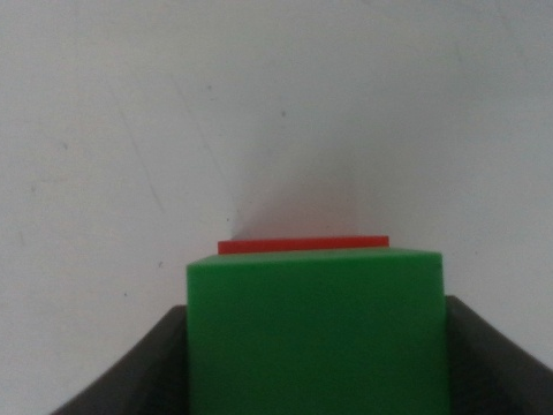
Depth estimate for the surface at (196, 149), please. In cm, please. around 20.4 centimeters
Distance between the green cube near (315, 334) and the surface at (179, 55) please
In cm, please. around 13.7 centimeters
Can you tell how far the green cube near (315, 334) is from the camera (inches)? around 4.3 inches
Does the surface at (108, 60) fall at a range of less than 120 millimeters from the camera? no
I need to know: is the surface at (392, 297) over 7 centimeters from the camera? yes
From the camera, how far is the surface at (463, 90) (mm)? around 207 millimeters
